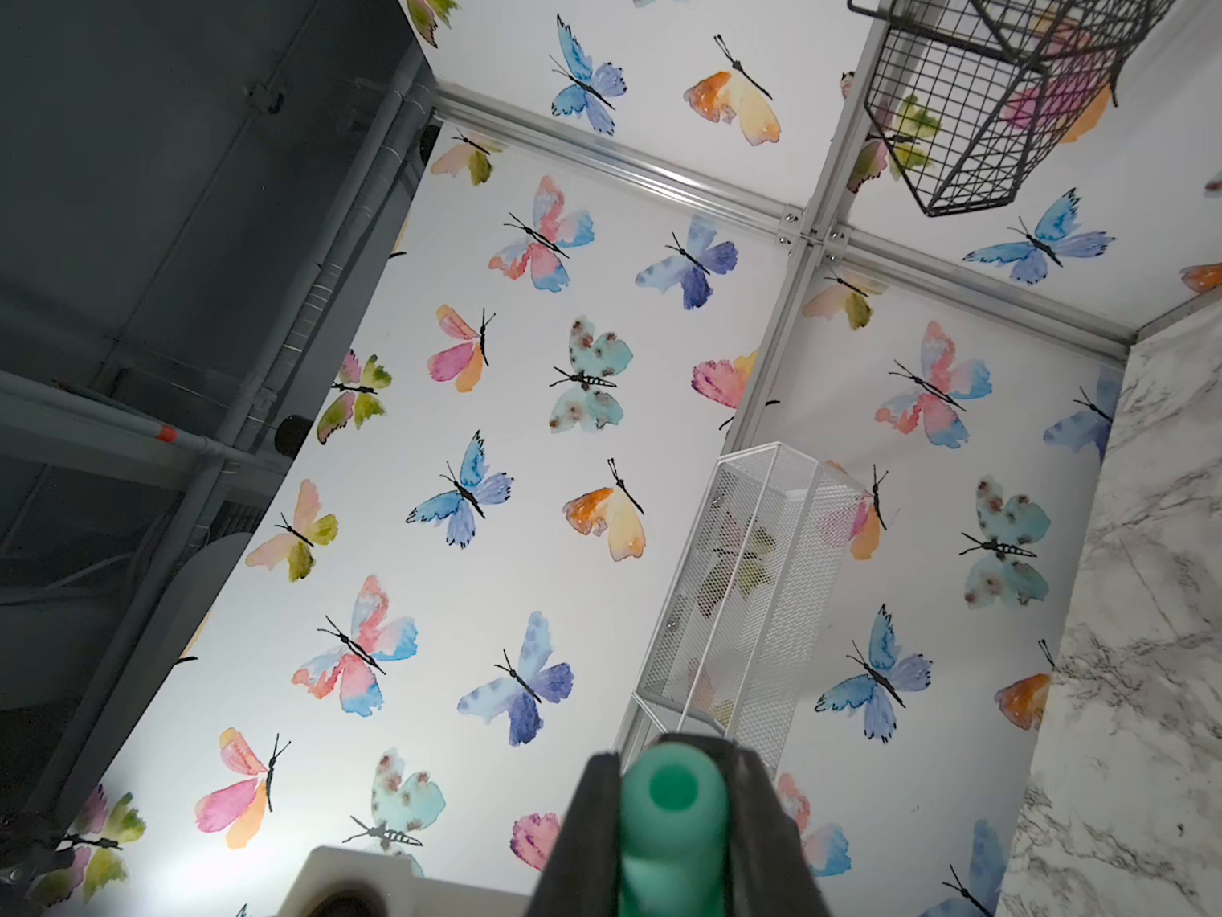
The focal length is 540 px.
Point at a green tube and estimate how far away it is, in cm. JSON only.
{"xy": [673, 808], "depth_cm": 7.9}
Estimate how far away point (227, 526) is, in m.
2.169
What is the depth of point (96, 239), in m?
1.928
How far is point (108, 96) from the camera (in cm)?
184.9
